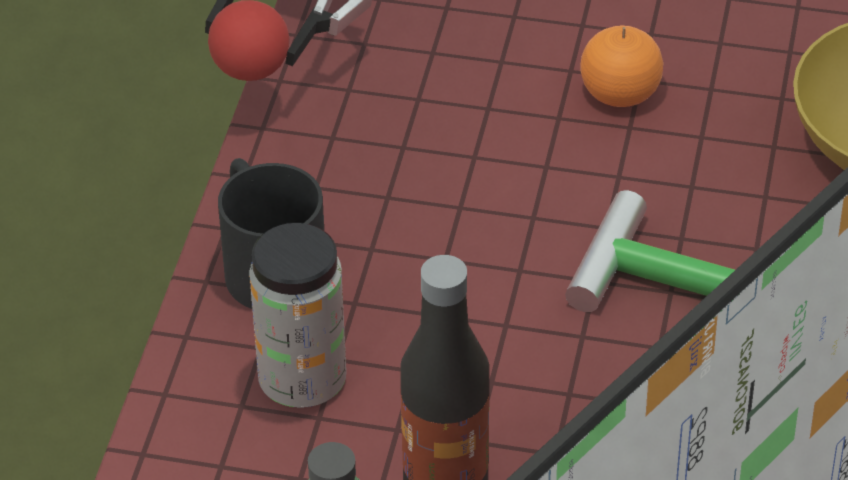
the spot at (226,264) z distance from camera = 2.01 meters
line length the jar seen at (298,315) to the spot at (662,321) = 0.30 meters
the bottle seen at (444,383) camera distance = 1.76 meters
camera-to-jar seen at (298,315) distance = 1.87 meters
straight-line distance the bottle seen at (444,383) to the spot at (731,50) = 0.57 meters
